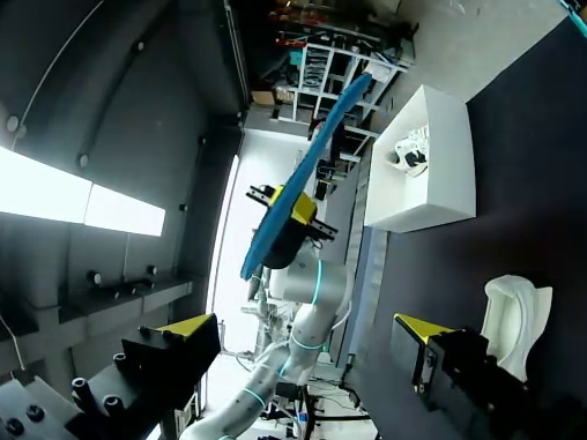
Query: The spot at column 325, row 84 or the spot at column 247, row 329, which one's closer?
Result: spot at column 325, row 84
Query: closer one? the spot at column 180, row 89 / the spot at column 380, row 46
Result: spot at column 380, row 46
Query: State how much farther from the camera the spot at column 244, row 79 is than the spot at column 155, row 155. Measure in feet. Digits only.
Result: 2.7
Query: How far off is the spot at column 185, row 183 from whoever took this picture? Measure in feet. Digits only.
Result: 14.6
